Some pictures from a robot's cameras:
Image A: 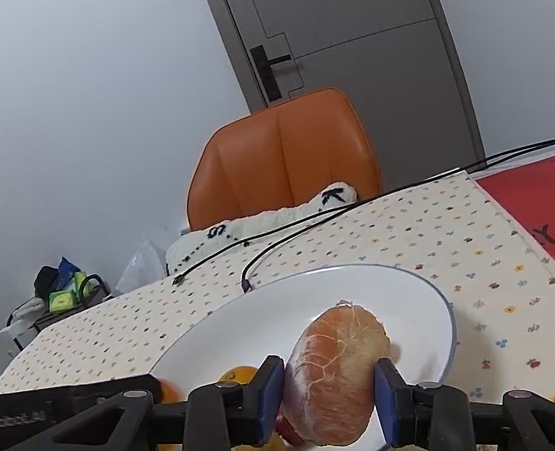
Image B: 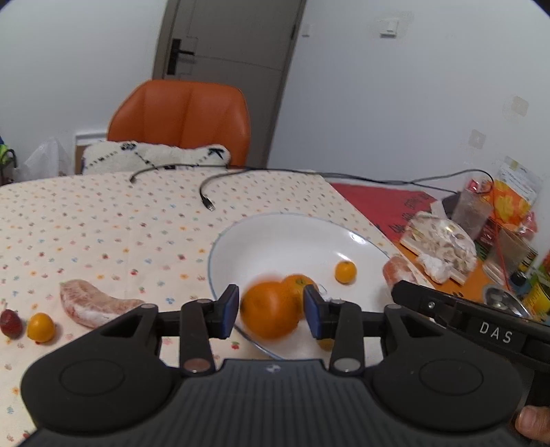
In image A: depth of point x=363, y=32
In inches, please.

60.6

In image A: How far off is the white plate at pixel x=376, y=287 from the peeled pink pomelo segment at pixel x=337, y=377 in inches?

6.6

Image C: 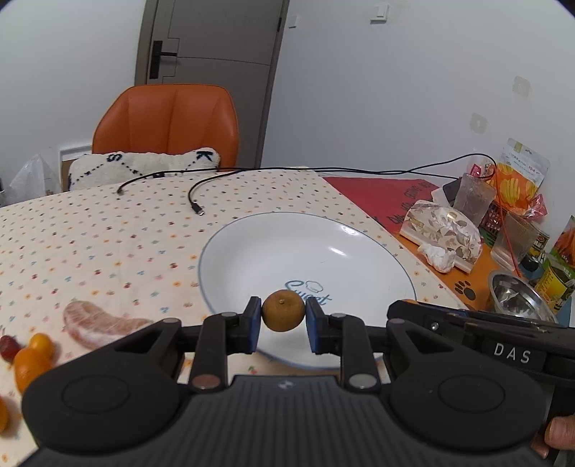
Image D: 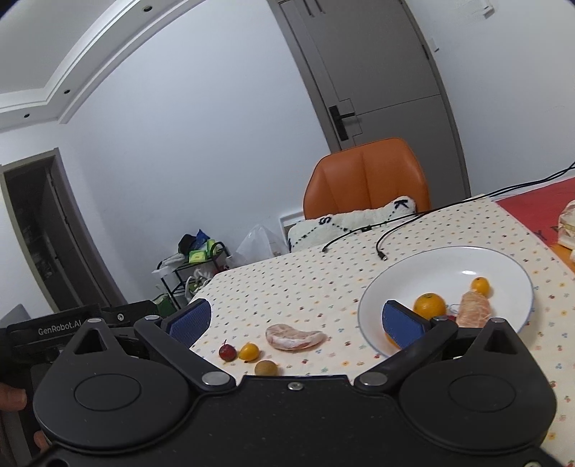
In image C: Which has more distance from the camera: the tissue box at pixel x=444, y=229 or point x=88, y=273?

tissue box at pixel x=444, y=229

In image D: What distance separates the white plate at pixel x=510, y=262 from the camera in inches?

9.6

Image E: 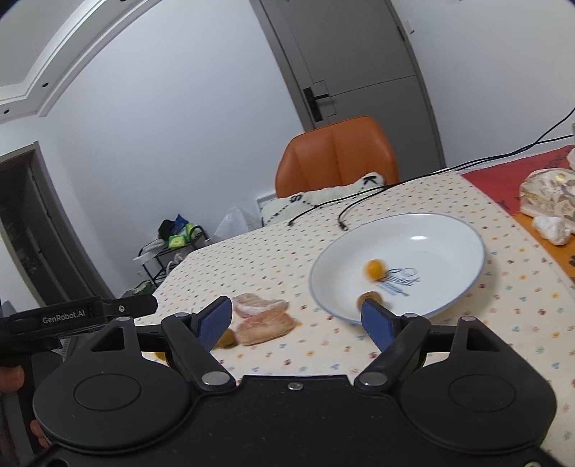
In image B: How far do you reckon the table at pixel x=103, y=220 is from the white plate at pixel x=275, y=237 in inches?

8.8

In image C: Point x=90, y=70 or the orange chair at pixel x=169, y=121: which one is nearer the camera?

orange chair at pixel x=169, y=121

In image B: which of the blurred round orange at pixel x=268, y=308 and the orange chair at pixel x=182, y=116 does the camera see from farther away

orange chair

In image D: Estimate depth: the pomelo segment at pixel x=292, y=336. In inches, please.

12.8

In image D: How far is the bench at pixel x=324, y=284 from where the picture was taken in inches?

18.0

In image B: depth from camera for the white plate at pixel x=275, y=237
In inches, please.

11.5

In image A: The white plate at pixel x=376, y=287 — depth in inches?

11.0

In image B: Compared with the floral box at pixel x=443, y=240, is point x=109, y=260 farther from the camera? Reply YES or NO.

NO.

